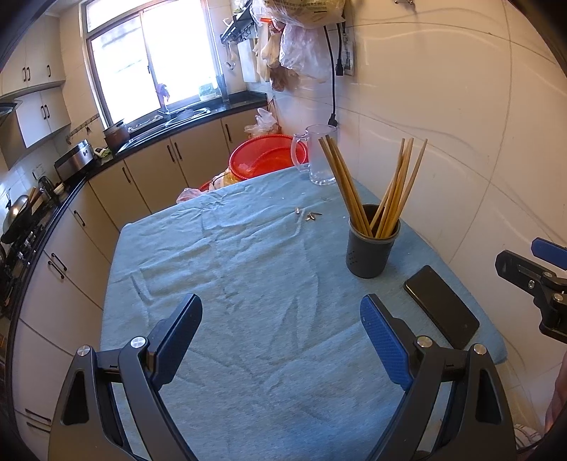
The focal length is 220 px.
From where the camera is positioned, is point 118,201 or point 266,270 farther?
point 118,201

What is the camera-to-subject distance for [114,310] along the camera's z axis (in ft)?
1.129

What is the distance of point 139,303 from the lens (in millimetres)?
358

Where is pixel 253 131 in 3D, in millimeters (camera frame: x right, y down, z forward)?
(-170, -650, 1223)

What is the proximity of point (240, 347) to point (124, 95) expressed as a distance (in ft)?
7.222

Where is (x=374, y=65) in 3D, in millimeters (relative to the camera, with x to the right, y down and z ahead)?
(250, -460, 408)

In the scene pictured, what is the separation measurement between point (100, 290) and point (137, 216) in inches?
26.92

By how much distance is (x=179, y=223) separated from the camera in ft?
1.727

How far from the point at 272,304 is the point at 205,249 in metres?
0.200

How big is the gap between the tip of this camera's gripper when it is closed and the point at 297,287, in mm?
236

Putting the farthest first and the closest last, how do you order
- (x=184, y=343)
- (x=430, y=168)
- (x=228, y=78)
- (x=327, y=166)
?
(x=228, y=78) > (x=327, y=166) > (x=430, y=168) > (x=184, y=343)

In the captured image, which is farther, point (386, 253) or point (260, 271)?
point (260, 271)

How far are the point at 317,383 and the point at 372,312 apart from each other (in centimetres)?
21.3

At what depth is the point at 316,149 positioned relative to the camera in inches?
20.05

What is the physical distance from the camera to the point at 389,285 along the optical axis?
333mm

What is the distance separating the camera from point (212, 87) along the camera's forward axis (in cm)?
152.5

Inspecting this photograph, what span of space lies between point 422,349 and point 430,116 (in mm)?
508

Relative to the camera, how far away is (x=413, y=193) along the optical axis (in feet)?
1.672

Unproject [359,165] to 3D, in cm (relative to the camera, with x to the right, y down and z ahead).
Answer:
(27.4, -24.8, 70.2)

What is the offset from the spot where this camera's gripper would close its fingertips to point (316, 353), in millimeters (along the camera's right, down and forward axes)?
(50, 130, 143)

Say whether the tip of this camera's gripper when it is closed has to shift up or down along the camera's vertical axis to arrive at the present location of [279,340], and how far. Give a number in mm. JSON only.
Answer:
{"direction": "down", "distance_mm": 118}

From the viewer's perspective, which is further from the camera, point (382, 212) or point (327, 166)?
point (327, 166)

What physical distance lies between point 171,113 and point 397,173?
6.072 feet

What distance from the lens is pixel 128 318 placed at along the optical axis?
33.1 centimetres

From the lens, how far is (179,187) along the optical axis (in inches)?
57.46

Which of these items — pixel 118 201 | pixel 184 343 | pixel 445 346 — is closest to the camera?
pixel 184 343

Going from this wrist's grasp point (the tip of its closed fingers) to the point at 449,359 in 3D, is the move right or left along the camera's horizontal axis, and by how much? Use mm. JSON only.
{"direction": "right", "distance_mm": 67}
